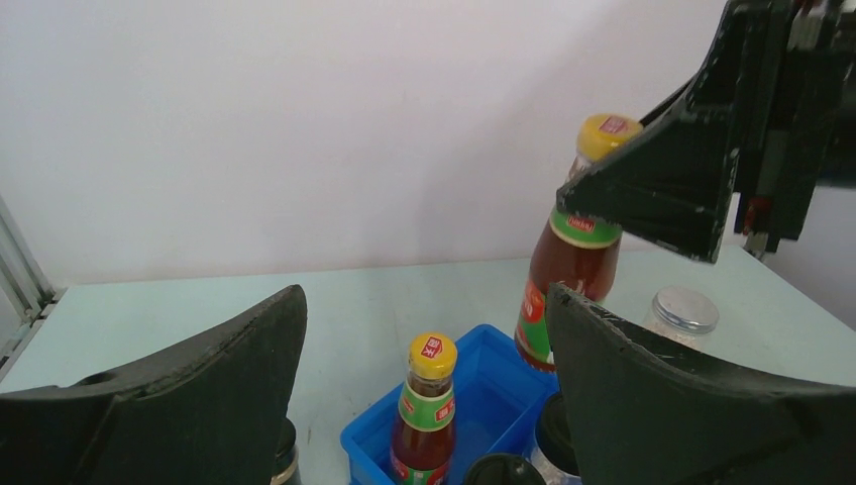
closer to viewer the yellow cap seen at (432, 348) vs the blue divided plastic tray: The yellow cap.
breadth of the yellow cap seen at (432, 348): 1.2 inches.
